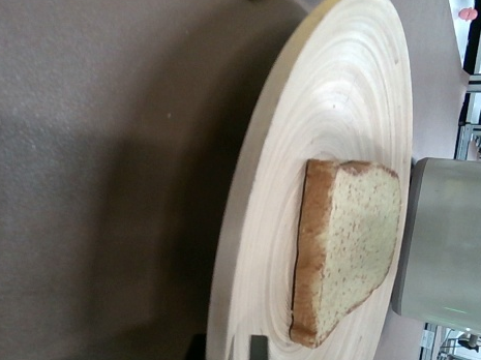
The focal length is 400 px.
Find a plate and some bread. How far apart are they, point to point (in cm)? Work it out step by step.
Plate: at (333, 99), depth ≈ 23.0 cm
Bread: at (352, 198), depth ≈ 25.3 cm
Offset in the image plane ≈ 5.7 cm
Depth offset = 25.3 − 23.0 = 2.3 cm
Straight-line distance = √(offset in the image plane² + depth offset²) = √(5.7² + 2.3²) = 6.1 cm
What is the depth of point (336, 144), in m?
0.26
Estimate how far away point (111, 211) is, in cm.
13.8
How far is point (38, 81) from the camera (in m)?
0.11
